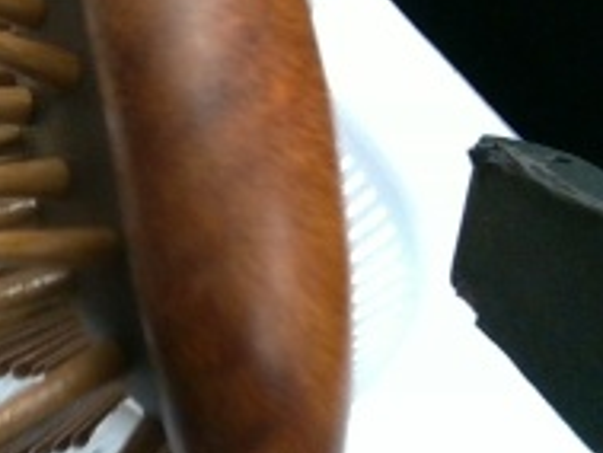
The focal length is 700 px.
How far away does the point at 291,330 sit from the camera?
6.5 cm

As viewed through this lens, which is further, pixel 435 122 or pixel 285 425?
pixel 435 122

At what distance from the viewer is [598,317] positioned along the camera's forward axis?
3.64 inches

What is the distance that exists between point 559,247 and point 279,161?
0.051 metres

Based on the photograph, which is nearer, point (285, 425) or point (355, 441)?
point (285, 425)

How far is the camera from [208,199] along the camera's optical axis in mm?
59

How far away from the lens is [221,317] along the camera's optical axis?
2.32 inches

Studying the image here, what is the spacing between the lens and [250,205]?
0.195 feet

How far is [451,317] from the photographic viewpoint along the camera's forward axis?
36.1cm

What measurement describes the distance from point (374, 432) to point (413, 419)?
0.081 feet

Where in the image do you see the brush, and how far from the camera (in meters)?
(218, 180), 0.059 meters

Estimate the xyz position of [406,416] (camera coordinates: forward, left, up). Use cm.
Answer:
(30.5, -4.3, -8.0)

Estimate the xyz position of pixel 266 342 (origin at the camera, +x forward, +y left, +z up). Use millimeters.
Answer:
(66, 4, -11)

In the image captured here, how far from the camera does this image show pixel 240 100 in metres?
0.060

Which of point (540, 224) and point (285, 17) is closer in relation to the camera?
point (285, 17)

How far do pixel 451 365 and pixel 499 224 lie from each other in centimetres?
24.6

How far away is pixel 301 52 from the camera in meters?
0.064
